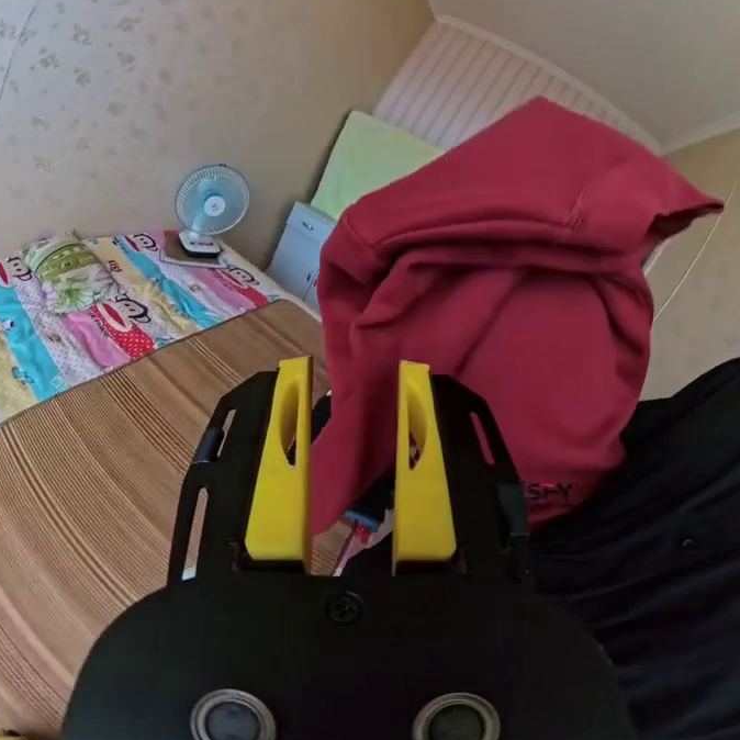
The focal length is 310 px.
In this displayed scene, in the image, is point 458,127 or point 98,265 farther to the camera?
point 458,127

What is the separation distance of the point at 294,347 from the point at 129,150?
1.291 meters

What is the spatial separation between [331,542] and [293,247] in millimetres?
2517

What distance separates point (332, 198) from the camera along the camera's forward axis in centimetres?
250.4

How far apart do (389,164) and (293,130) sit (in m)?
0.835

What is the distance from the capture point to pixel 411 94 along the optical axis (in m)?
2.202

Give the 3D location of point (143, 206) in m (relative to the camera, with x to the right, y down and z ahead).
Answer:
(-1.221, -0.881, 1.258)

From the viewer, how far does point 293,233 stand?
257.2 centimetres

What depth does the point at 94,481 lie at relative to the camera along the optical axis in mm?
522

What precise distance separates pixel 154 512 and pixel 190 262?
1.314 meters

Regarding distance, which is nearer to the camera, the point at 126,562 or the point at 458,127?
the point at 126,562

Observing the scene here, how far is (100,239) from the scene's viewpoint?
1098 millimetres

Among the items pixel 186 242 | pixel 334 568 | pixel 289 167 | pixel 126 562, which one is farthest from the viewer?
pixel 289 167

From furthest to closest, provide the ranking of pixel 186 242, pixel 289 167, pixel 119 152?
pixel 289 167 → pixel 186 242 → pixel 119 152

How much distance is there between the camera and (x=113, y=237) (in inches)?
46.71

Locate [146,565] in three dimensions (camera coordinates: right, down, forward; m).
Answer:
(-0.467, 0.416, 0.470)

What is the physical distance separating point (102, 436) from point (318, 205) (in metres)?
2.583

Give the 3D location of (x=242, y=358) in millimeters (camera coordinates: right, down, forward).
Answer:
(-485, -43, 1112)

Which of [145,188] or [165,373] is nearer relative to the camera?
[165,373]

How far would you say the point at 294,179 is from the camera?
7.431ft

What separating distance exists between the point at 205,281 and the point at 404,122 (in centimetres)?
239.8

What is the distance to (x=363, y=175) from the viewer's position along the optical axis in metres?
2.344

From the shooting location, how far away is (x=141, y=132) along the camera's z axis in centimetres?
94.7
